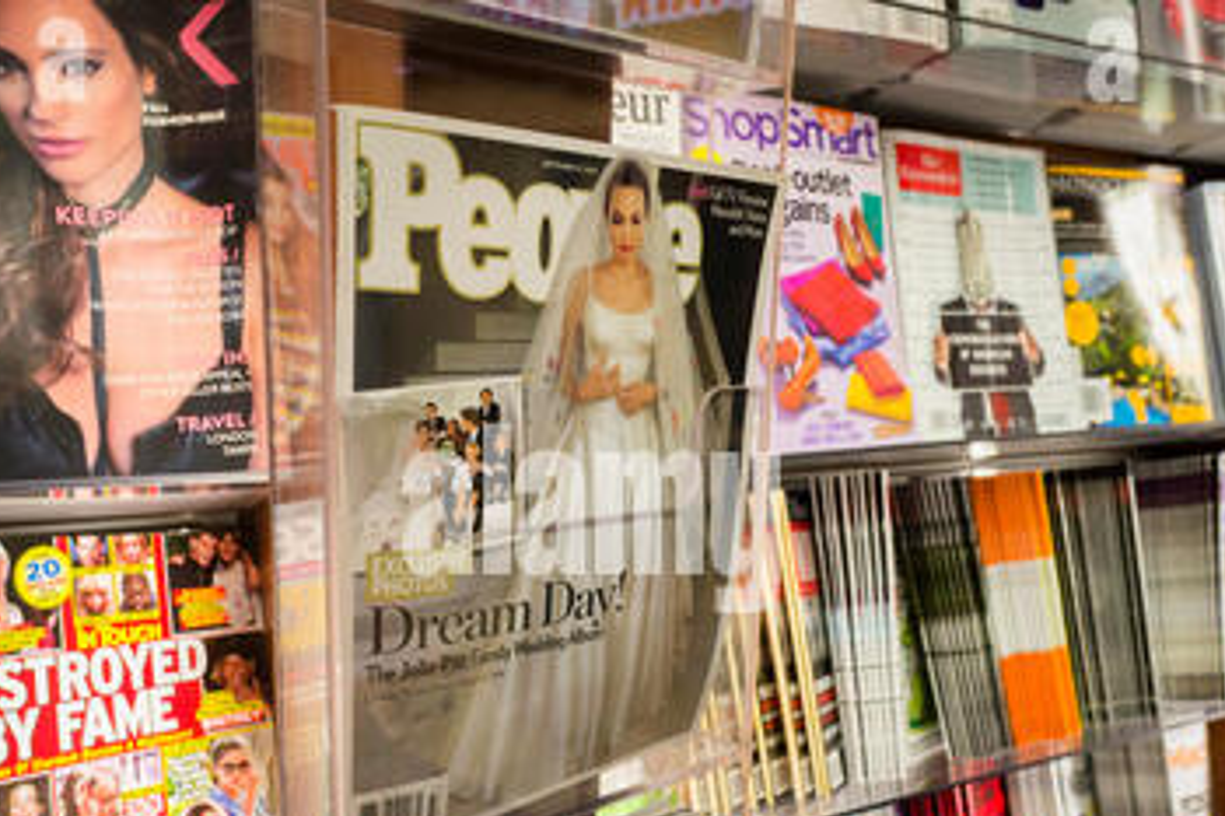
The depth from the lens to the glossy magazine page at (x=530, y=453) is 0.481 metres.
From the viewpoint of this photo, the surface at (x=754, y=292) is 0.554 metres away.
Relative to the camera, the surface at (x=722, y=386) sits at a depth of 0.548 metres.
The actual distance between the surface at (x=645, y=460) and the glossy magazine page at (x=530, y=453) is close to 0.065 metres.
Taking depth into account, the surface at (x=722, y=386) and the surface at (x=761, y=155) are 0.113 metres apart.
